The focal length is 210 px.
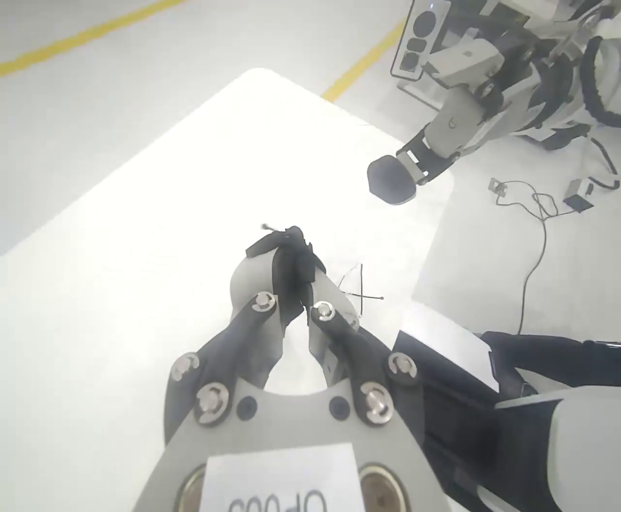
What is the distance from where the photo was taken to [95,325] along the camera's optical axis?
0.31 m

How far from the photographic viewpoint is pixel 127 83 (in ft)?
4.46

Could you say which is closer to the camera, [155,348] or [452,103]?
[452,103]

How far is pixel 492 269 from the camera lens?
1.24 meters

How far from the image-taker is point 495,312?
1.15 m

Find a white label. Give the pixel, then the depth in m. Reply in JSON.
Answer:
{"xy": [280, 477], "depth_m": 0.048}

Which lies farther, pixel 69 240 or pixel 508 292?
pixel 508 292

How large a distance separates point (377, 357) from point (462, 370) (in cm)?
82.6

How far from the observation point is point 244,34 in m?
1.67

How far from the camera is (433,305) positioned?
3.694ft

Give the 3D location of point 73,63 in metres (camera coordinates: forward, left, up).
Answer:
(1.345, 1.405, 1.189)

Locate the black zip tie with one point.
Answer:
(265, 227)

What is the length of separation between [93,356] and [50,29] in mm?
2357

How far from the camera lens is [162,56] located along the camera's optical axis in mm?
1476

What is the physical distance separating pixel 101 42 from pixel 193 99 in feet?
2.47

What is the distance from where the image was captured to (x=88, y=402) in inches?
11.09

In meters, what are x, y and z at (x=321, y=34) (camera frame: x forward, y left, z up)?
(1.800, -0.193, 1.827)

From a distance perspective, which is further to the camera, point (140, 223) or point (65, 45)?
point (65, 45)

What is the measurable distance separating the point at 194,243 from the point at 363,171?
1.264 feet
